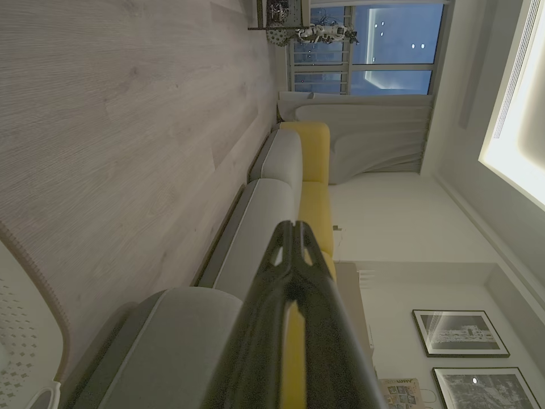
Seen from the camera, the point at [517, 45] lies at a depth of 245.3 cm.
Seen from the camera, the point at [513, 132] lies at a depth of 272.6 cm.
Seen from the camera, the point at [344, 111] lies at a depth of 340.5 cm.
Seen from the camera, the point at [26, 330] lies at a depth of 40.2 cm.
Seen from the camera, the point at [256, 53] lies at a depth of 225.7 cm.
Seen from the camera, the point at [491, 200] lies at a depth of 284.7 cm.
